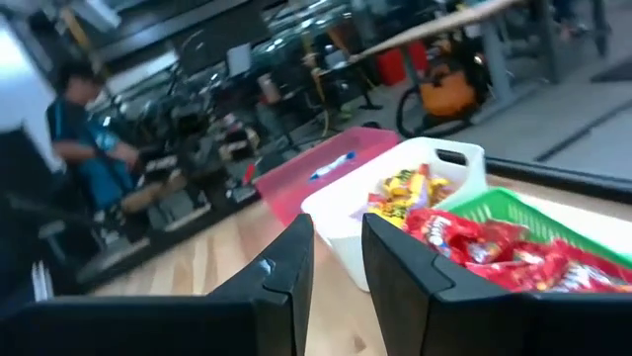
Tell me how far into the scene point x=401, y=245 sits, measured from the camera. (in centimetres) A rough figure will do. 8 cm
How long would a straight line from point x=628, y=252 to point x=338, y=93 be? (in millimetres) 4036 mm
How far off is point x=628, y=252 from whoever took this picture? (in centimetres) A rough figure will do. 25 cm
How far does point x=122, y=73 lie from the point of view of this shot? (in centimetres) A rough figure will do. 342 cm
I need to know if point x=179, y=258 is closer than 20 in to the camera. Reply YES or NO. NO
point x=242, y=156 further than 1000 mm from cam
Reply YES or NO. NO
